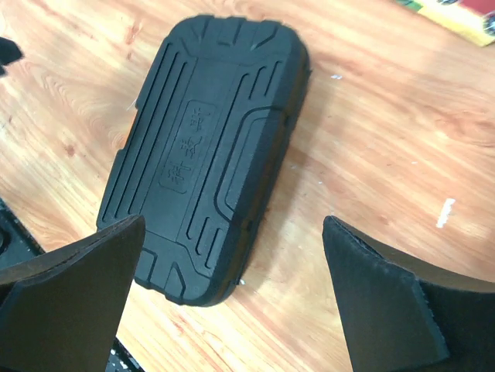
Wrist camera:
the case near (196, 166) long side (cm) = 23.9
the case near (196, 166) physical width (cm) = 13.8
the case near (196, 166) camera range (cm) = 24.8
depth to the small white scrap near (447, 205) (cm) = 24.7
